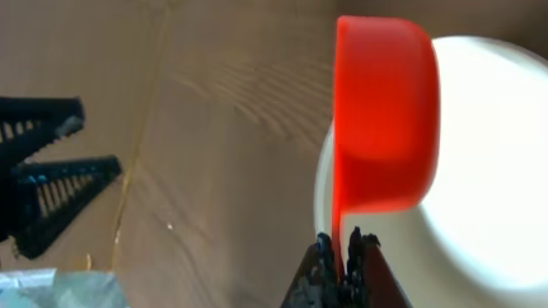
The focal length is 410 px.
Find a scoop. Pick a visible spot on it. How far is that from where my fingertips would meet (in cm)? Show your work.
Where the fingertips would meet: pixel (331, 277), depth: about 9.5 cm
Scoop: pixel (384, 82), depth: about 9.3 cm
Forward = object depth - fingertip depth = 9.3 - 9.5 = -0.2 cm
Right of the fingertips: about 1.2 cm
Down from the fingertips: about -4.5 cm
Straight-line distance = sqrt(forward^2 + right^2 + down^2) = sqrt((-0.2)^2 + 1.2^2 + (-4.5)^2) = 4.7 cm
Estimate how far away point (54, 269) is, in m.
0.87
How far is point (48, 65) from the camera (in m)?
0.75
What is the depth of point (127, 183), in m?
0.90
